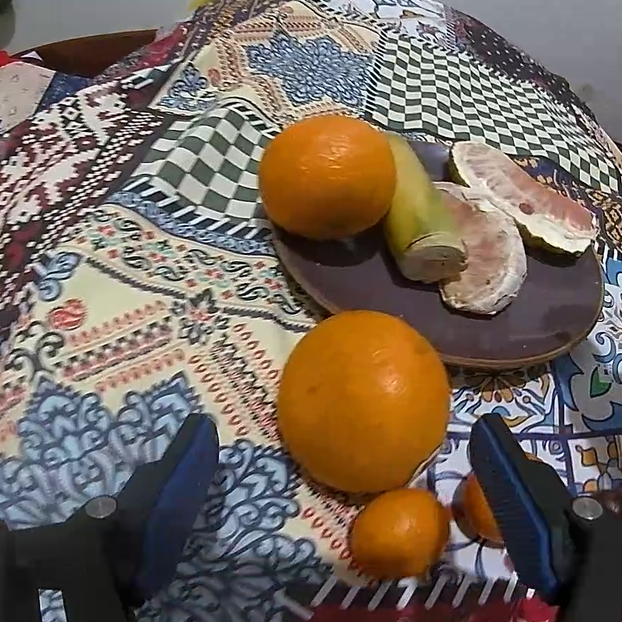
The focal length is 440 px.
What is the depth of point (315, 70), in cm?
36.0
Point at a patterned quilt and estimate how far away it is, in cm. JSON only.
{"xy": [88, 284], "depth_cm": 16.3}
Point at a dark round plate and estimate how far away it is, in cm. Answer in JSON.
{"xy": [555, 307], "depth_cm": 21.5}
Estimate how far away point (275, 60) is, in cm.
35.0
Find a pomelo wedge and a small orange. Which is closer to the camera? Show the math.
Pomelo wedge: pixel (547, 217), depth ~ 24.1 cm
Small orange: pixel (327, 173), depth ~ 18.3 cm
Compare the depths: 18.3 < 24.1
Closer: small orange
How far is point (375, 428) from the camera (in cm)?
12.2
